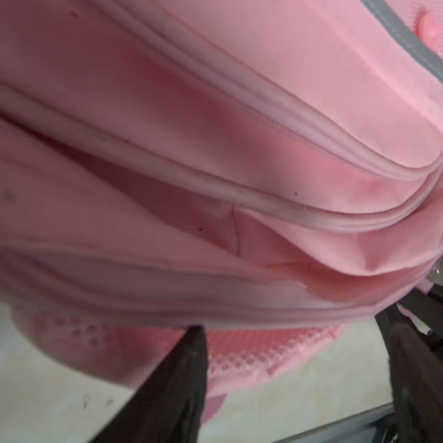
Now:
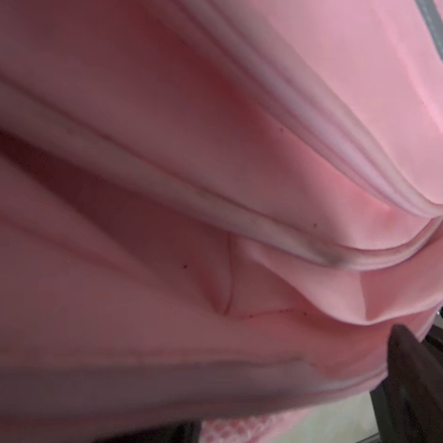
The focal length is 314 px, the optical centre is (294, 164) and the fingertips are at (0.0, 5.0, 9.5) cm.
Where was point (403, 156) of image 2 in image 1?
[364, 129]
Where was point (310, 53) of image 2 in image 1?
[257, 63]
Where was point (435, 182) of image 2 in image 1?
[406, 149]
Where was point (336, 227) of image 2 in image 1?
[316, 194]
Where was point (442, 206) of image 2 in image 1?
[418, 170]
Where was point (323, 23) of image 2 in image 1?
[271, 34]
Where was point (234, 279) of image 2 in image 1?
[240, 237]
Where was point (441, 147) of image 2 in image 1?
[410, 118]
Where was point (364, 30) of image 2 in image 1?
[309, 32]
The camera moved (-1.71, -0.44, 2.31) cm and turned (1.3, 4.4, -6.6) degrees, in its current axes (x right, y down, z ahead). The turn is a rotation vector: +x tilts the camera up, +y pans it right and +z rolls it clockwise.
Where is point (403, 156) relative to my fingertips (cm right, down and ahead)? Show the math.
Same point in image 1: (364, 129)
Lens distortion: small
With the camera's turn undone = (364, 129) rotated by (-1.3, -4.4, 6.6) degrees = (342, 143)
Parallax in x = 342 − 403 = -61 px
Pixels from centre = 342 − 294 = 48 px
Depth = (focal length × move right − pixels from centre × move ahead) / parallax = (314 × (-1.71) − 48 × 2.31) / (-61) = (-536.94 − 110.88) / (-61) = -647.82 / (-61) = 10.6 cm
Right of the camera = (x − centre x) × depth / focal length = (403 − 294) × 10.6 / 314 = 3.7 cm
Down from the camera = (y − centre y) × depth / focal length = (156 − 164) × 10.6 / 314 = -0.3 cm
From the fingertips = (right, down, depth) − fingertips = (3.7, -0.3, 10.6) − (0.0, 5.0, 9.5) = (3.7, -5.3, 1.1) cm
Would the fingertips close on that exact spot? no
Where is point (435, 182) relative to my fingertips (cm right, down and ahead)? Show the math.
Same point in image 1: (406, 149)
Lens distortion: small
With the camera's turn undone = (406, 149) rotated by (-1.3, -4.4, 6.6) degrees = (380, 168)
Parallax in x = 380 − 435 = -55 px
Pixels from centre = 380 − 294 = 86 px
Depth = (focal length × move right − pixels from centre × move ahead) / parallax = (314 × (-1.71) − 86 × 2.31) / (-55) = (-536.94 − 198.66) / (-55) = -735.6 / (-55) = 13.4 cm
Right of the camera = (x − centre x) × depth / focal length = (435 − 294) × 13.4 / 314 = 6.0 cm
Down from the camera = (y − centre y) × depth / focal length = (182 − 164) × 13.4 / 314 = 0.8 cm
From the fingertips = (right, down, depth) − fingertips = (6.0, 0.8, 13.4) − (0.0, 5.0, 9.5) = (6.0, -4.2, 3.9) cm
Would the fingertips close on that exact spot? no
